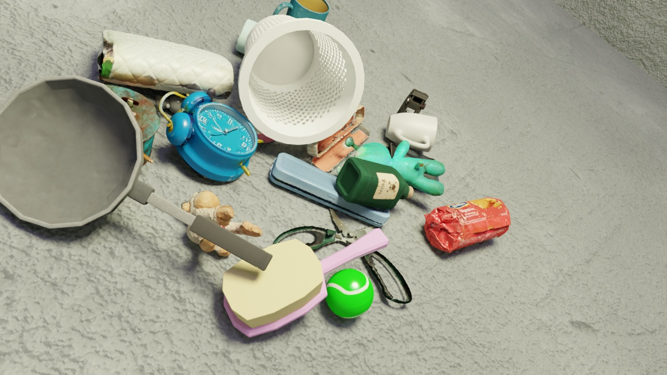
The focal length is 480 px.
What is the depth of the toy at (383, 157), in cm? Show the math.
Edges: (345, 138), (444, 188)
True size across the line of sight ≈ 19.3 cm
Size in the image = sqrt((444 - 345)^2 + (188 - 138)^2) = 111 px
Depth = focal length * true size / size in the image = 480 * 19.3 / 111 = 83.5 cm
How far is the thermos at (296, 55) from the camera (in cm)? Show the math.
Edges: (236, 49), (339, 50)
True size across the line of sight ≈ 20.4 cm
Size in the image = sqrt((339 - 236)^2 + (50 - 49)^2) = 103 px
Depth = focal length * true size / size in the image = 480 * 20.4 / 103 = 95.1 cm
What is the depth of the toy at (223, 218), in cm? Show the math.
Edges: (198, 192), (258, 236)
True size across the line of sight ≈ 9.9 cm
Size in the image = sqrt((258 - 198)^2 + (236 - 192)^2) = 74 px
Depth = focal length * true size / size in the image = 480 * 9.9 / 74 = 64.2 cm
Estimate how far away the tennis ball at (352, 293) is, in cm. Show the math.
Edges: (349, 268), (349, 318)
True size across the line of sight ≈ 6.7 cm
Size in the image = 318 - 268 = 50 px
Depth = focal length * true size / size in the image = 480 * 6.7 / 50 = 64.3 cm
